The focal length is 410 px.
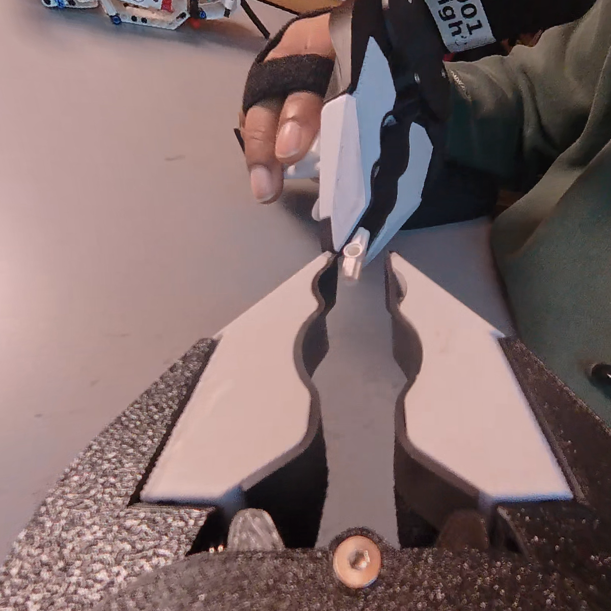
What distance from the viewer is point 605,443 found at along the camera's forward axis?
6.4 cm

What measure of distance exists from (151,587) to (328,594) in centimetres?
2.1

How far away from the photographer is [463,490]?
6.2cm

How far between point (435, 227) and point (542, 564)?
30.8cm

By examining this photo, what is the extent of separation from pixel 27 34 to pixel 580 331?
1.460ft

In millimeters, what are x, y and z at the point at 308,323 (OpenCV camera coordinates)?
(2, 4, 102)

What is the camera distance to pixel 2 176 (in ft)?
0.81

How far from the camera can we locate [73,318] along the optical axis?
0.21 metres

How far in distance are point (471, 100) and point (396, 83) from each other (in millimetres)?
158

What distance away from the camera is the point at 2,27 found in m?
0.34

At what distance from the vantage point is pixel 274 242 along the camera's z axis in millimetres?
270

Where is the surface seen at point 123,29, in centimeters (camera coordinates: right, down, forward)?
(-15.2, -24.1, 38.8)

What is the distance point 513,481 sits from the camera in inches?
2.42

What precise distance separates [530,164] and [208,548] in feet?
1.36

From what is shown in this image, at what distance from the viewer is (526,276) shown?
27.4 cm

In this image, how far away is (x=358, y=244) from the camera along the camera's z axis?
0.15m

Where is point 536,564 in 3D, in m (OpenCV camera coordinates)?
(0.030, 0.033, 0.048)
